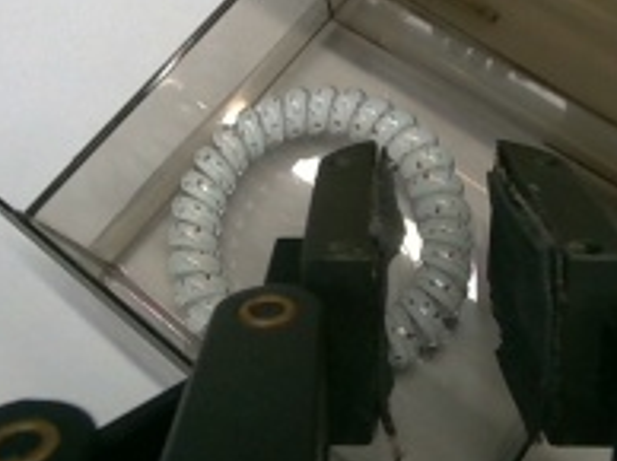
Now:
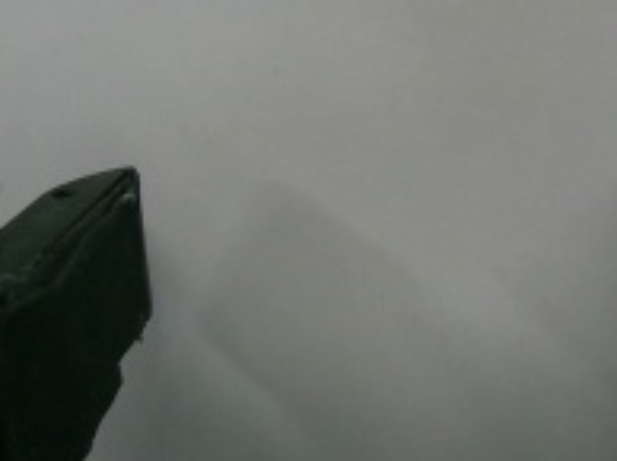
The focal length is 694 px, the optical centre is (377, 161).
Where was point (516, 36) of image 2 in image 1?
out of view
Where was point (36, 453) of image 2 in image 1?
on the gripper
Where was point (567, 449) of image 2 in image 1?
out of view
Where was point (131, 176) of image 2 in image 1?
on the gripper
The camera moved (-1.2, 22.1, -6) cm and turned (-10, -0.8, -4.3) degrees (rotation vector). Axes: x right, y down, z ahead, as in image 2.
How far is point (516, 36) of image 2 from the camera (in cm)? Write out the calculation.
In image 1: out of view, so can't triangulate
Depth by eye ≈ 12.3 cm
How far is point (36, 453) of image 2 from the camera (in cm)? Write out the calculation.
In image 1: it moves with the camera, so can't triangulate
Depth by eye ≈ 6.6 cm
